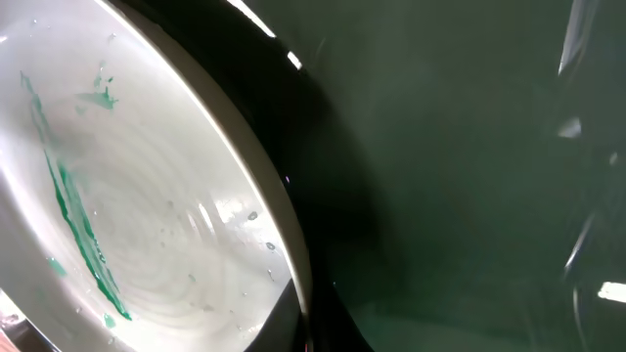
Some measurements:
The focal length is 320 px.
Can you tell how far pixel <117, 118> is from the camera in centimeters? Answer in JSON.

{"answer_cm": 10.2}

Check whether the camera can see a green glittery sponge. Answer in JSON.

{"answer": false}

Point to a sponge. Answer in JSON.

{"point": null}

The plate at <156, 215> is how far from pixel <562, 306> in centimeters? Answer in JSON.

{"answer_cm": 12.1}

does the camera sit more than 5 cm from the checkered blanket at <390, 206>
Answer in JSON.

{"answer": null}

